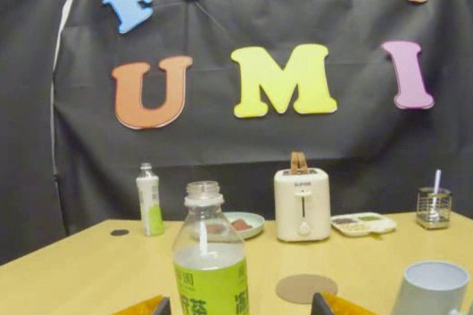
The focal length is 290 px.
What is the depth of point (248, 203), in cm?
92.0
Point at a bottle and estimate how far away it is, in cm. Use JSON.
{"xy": [211, 269], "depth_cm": 19.8}
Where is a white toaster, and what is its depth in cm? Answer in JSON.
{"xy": [302, 188], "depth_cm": 61.0}
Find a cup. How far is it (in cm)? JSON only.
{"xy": [428, 300], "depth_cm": 20.2}
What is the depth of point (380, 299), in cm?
32.9
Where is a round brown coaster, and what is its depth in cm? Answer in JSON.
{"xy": [297, 286], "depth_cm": 40.2}
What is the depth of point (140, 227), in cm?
81.0
